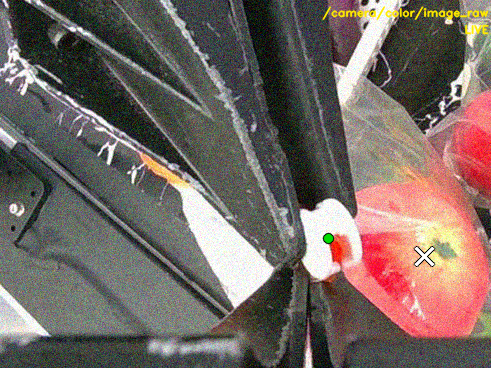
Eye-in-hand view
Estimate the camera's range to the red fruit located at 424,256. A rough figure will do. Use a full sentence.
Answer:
In camera coordinates, the red fruit located at 424,256 has a depth of 7 inches.
